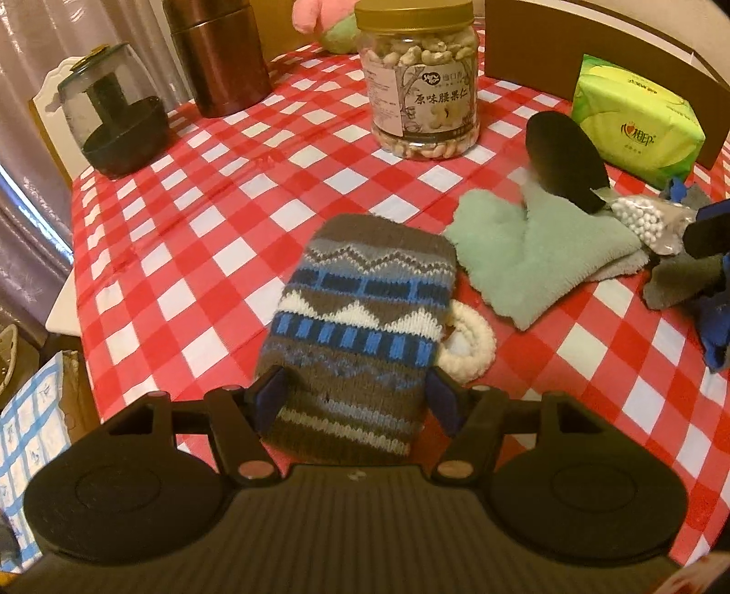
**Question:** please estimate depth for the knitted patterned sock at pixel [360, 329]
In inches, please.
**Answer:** Depth: 6.5 inches.

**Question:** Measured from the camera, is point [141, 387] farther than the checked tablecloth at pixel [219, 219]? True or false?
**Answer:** False

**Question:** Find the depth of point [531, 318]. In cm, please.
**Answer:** Its depth is about 16.2 centimeters.

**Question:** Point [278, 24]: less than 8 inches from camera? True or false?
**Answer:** False

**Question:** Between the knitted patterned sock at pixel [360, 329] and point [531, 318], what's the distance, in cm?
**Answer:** They're about 9.1 centimeters apart.

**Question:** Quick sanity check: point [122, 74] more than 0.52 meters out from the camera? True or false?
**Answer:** False

